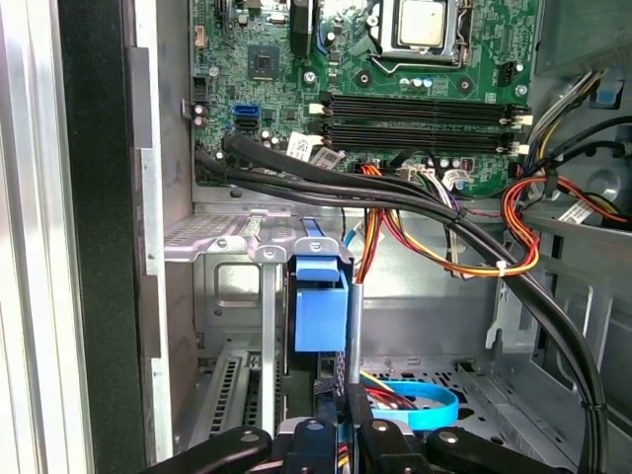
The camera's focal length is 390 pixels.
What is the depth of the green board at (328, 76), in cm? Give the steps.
Actual span ≈ 24.1 cm
Opposite edges: (197, 76), (528, 76)
Span in the image = 528 - 197 = 331 px
Depth = focal length × actual span / span in the image = 390 × 24.1 / 331 = 28.4 cm
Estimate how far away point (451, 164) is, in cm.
28.7
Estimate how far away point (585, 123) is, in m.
0.305
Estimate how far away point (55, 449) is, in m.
0.143
